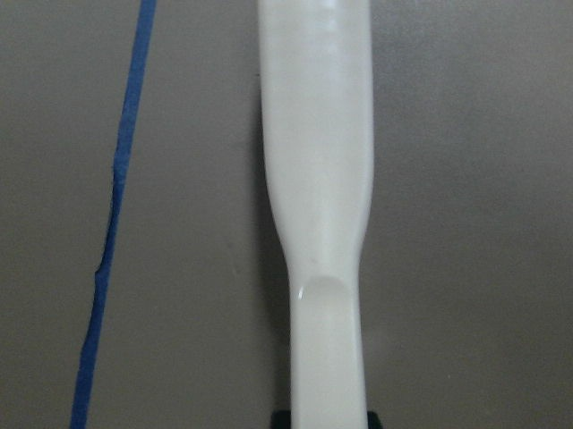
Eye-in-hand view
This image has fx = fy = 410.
Q1. Tell me the distance from the viewpoint to the spot at (241, 180). Measure in millimeters. Roughly is fine.
A1. 237 millimeters

Q2. Range to the spot at (207, 287)? Measure in millimeters. Roughly is fine.
A2. 237 millimeters

Q3. Give me the range from the camera to the spot at (143, 407). Measure in millimeters. Roughly is fine.
A3. 238 millimeters

